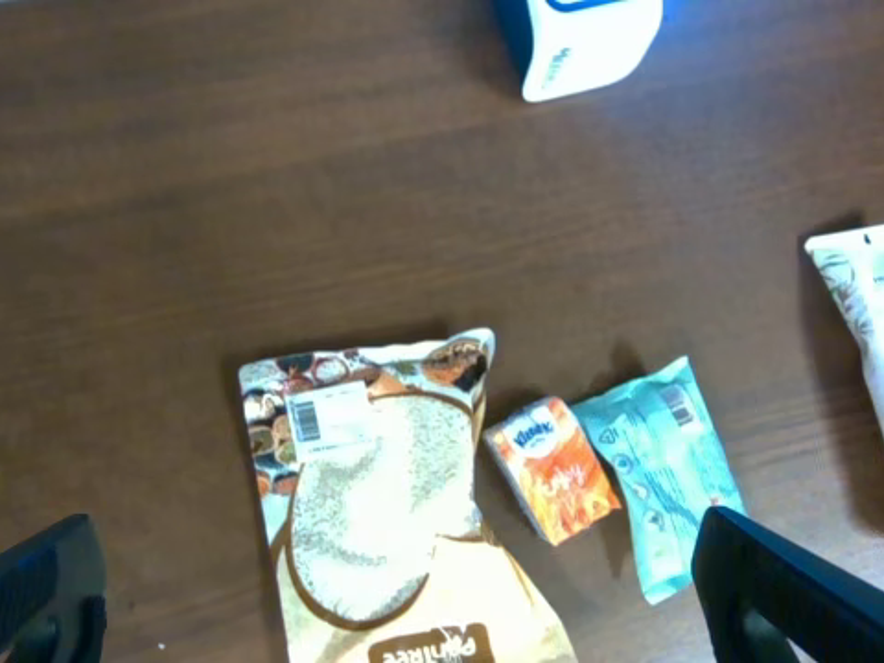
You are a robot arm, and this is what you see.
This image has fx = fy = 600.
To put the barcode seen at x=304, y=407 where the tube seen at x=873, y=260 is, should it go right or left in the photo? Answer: right
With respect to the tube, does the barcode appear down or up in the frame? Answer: down
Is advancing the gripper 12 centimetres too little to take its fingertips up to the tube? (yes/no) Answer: yes
